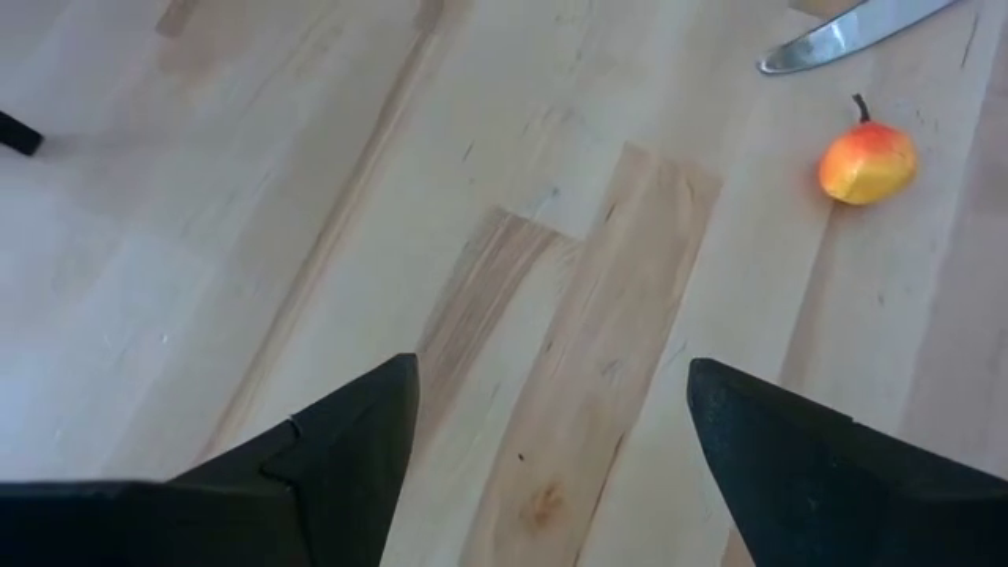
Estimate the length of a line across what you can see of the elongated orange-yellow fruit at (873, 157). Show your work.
Physical span ~ 2.9 cm
Edge pixels: (850, 202), (889, 127)
Span in the image = sqrt((889 - 850)**2 + (202 - 127)**2) = 85 px
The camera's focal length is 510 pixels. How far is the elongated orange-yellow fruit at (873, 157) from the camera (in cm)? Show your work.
Distance = focal length * physical span / span in the image = 510 * 2.9 / 85 = 17.4 cm
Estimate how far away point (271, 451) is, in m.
0.07
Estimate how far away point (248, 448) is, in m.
0.07
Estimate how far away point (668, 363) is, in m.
0.19
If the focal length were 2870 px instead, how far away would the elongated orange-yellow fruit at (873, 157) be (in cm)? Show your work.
Distance = focal length * physical span / span in the image = 2870 * 2.9 / 85 = 97.9 cm
